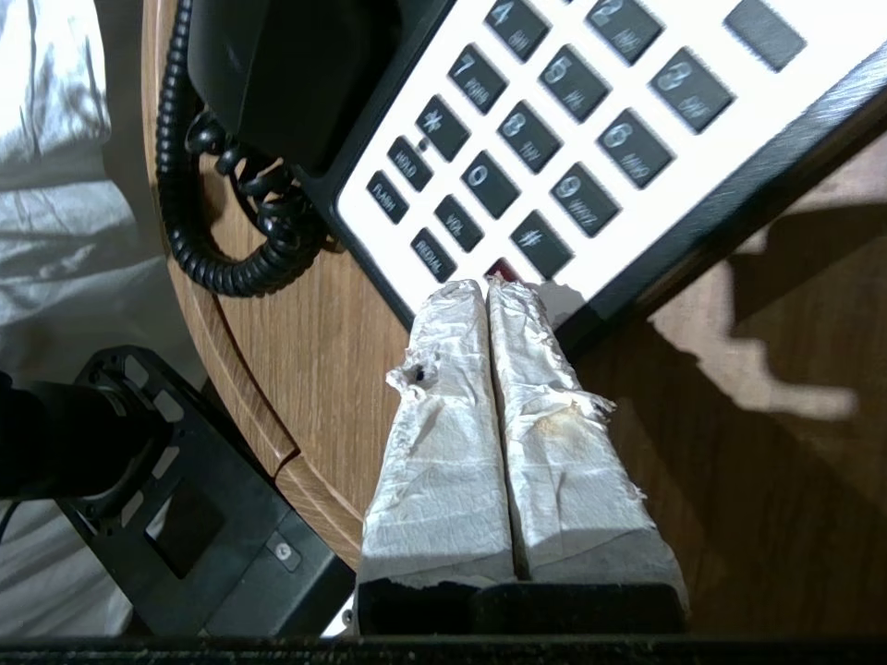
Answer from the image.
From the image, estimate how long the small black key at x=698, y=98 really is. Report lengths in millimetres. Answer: 15 millimetres.
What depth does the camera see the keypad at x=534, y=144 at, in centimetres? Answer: 13.8 centimetres.
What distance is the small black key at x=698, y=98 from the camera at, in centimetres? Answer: 11.5 centimetres.
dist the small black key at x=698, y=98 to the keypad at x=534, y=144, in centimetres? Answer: 3.7 centimetres.
